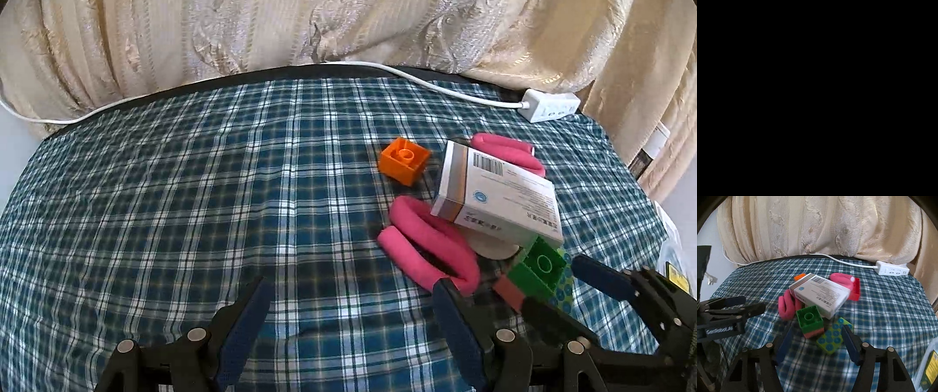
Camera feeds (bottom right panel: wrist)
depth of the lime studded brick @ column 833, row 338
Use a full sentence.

The depth at the lime studded brick @ column 833, row 338 is 12.9 cm.

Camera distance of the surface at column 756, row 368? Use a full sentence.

Seen from the camera, the surface at column 756, row 368 lies at a depth of 10.5 cm.

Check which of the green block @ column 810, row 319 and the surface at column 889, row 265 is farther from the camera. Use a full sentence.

Given the green block @ column 810, row 319 and the surface at column 889, row 265, the farther one from the lens is the surface at column 889, row 265.

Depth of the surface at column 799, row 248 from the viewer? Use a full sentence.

Seen from the camera, the surface at column 799, row 248 lies at a depth of 37.4 cm.

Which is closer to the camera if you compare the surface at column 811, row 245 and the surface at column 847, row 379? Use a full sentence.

Between the surface at column 811, row 245 and the surface at column 847, row 379, the lens is nearest to the surface at column 847, row 379.

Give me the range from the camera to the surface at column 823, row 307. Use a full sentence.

The z-distance from the camera to the surface at column 823, row 307 is 13.6 cm.

